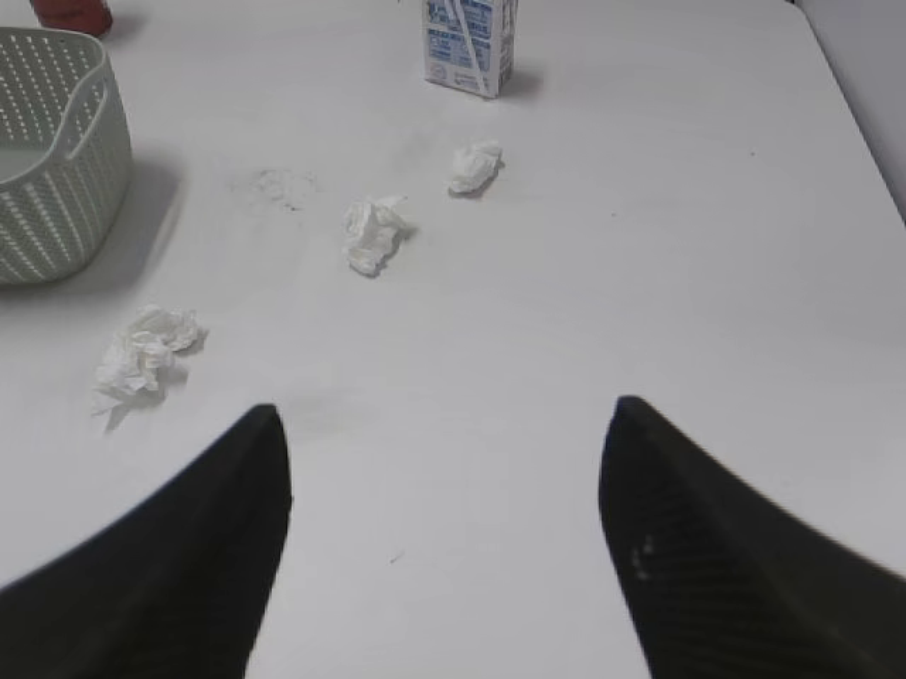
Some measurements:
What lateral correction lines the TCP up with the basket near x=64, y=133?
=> left 19.2 centimeters
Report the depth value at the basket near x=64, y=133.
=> 35.9 centimeters
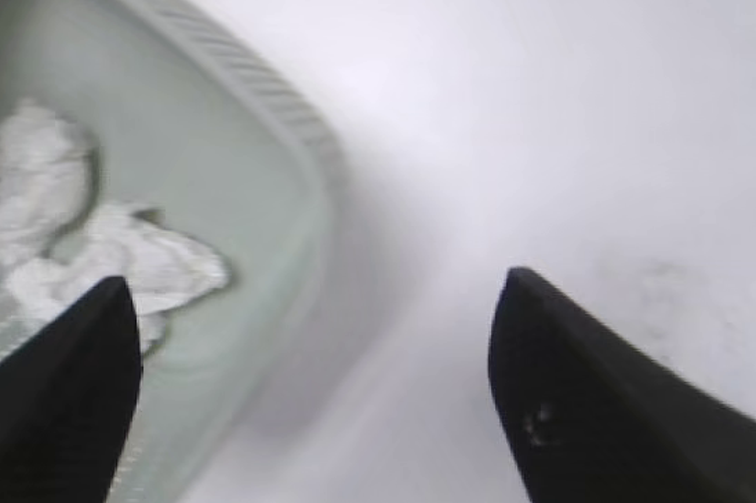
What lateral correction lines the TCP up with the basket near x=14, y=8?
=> left 13.7 centimeters
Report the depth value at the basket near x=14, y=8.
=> 31.8 centimeters
